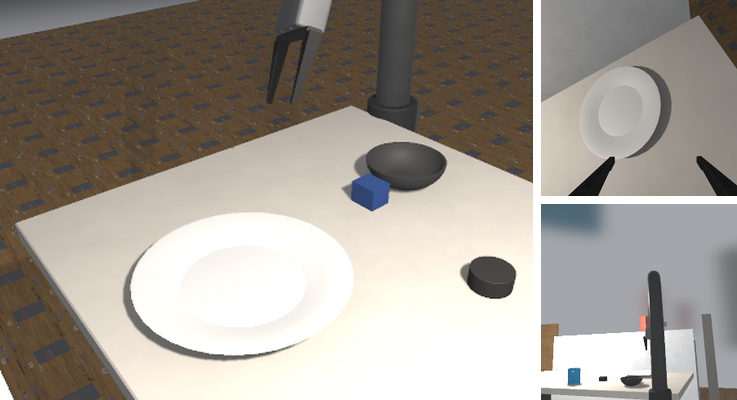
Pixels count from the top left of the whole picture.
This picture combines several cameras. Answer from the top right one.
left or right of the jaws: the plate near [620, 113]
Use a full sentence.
The side of the gripper that the plate near [620, 113] is on is the left.
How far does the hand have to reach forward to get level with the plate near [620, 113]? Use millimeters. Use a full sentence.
Along the tool axis, the plate near [620, 113] sits beyond the tool tip by 208 millimeters.
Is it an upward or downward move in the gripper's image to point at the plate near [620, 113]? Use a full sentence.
To be aimed dead at the plate near [620, 113], I should move in my camera view up.
